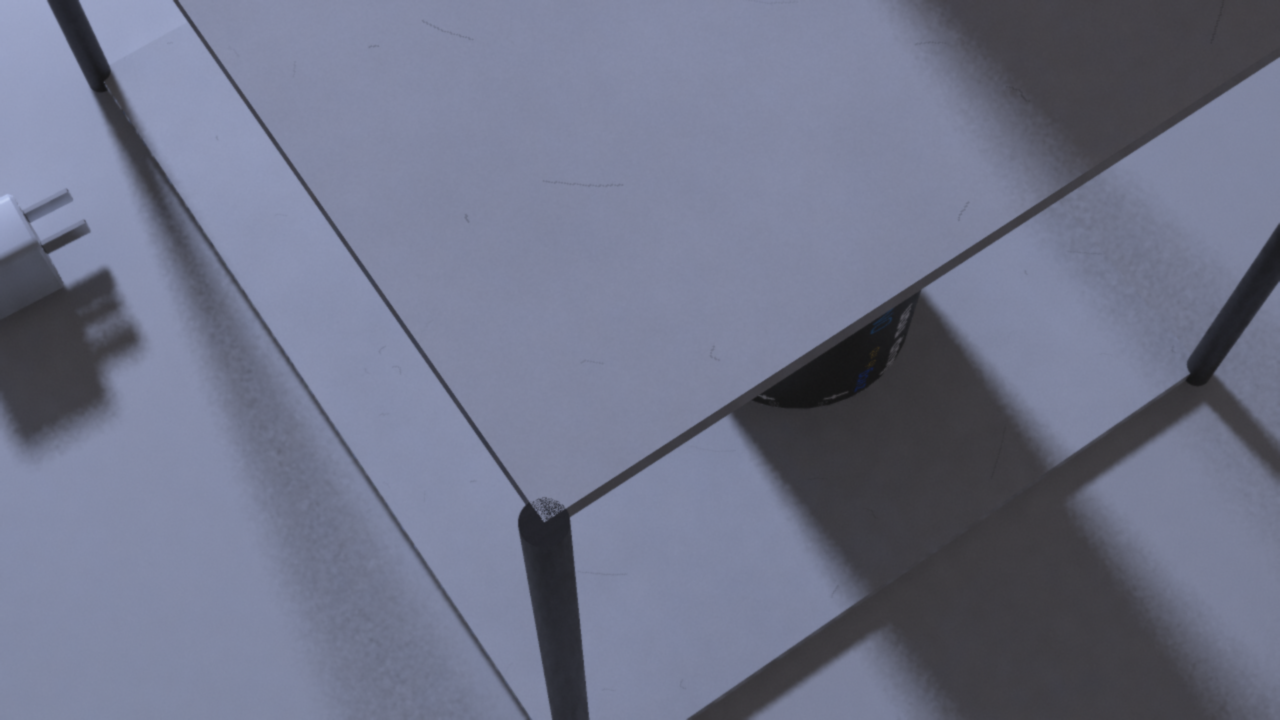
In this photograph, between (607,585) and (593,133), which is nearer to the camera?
(593,133)

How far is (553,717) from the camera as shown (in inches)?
18.11

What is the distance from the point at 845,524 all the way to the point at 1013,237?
0.368ft

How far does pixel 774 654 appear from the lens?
57.7 cm

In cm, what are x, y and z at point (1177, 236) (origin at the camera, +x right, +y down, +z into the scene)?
(17.4, -4.0, 63.6)

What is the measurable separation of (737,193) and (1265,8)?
10.8 centimetres

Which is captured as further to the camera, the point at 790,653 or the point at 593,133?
the point at 790,653

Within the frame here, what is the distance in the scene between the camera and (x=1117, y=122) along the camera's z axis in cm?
36.3

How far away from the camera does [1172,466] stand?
60.6cm

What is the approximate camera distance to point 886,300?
0.349m

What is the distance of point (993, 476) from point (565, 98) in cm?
27.6

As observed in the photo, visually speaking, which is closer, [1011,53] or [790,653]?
[1011,53]

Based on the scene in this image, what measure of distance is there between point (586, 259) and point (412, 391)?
265 mm

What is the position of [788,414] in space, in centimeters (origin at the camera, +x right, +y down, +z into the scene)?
(4.6, 1.7, 60.6)

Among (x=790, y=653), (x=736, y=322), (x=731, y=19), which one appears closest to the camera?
(x=736, y=322)

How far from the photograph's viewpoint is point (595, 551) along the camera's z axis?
58.9cm

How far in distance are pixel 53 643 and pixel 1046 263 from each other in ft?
1.073

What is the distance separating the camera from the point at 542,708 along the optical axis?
570 millimetres

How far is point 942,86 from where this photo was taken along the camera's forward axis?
0.366 meters

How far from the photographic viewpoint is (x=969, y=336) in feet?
2.021

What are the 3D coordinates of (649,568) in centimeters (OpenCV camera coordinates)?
(0.3, 6.2, 58.7)

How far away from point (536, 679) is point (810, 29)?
0.263 m

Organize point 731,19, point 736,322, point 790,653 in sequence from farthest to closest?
point 790,653
point 731,19
point 736,322
